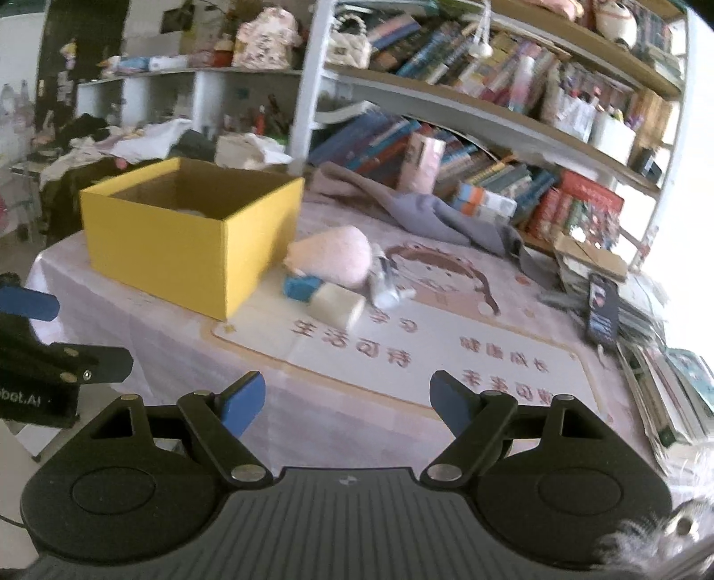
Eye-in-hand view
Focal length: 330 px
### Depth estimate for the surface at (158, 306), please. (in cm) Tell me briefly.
Its depth is about 34.4cm.

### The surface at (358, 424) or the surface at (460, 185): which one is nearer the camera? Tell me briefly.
The surface at (358, 424), it seems.

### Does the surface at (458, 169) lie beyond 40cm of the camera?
Yes

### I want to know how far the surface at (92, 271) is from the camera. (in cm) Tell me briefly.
Somewhere near 36.6cm.

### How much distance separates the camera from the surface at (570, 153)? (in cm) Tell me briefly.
Roughly 75.5cm.

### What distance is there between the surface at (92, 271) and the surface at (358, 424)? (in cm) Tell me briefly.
Around 40.3cm.

